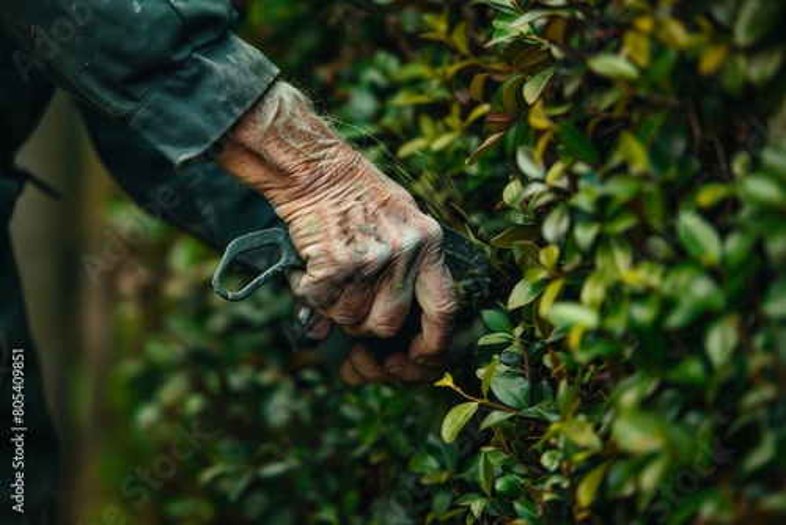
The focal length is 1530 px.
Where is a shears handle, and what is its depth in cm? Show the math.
Pixel: (250, 245)
Opposite edges: (213, 286), (291, 239)
Apparent size = sqrt((291 - 213)^2 + (286 - 239)^2) = 91 px
Real size ≈ 5.0 cm
Distance from the camera = focal length * real size / apparent size = 1530 * 5.0 / 91 = 84.1 cm
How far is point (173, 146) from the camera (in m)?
0.818
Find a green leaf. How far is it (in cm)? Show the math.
Pixel: (698, 238)
Opposite edges: (681, 211), (717, 263)
Apparent size = sqrt((717 - 681)^2 + (263 - 211)^2) = 63 px
Real size ≈ 2.6 cm
Distance from the camera = focal length * real size / apparent size = 1530 * 2.6 / 63 = 63.1 cm
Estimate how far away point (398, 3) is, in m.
0.946
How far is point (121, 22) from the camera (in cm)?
80.0
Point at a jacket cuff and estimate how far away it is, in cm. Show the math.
Pixel: (203, 98)
Opposite edges: (150, 140), (260, 52)
Apparent size = sqrt((260 - 150)^2 + (140 - 52)^2) = 141 px
Real size ≈ 7.5 cm
Distance from the camera = focal length * real size / apparent size = 1530 * 7.5 / 141 = 81.4 cm
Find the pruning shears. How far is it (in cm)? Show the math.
Pixel: (279, 238)
Opposite edges: (222, 260), (489, 269)
Apparent size = sqrt((489 - 222)^2 + (269 - 260)^2) = 267 px
Real size ≈ 14.8 cm
Distance from the camera = focal length * real size / apparent size = 1530 * 14.8 / 267 = 84.8 cm
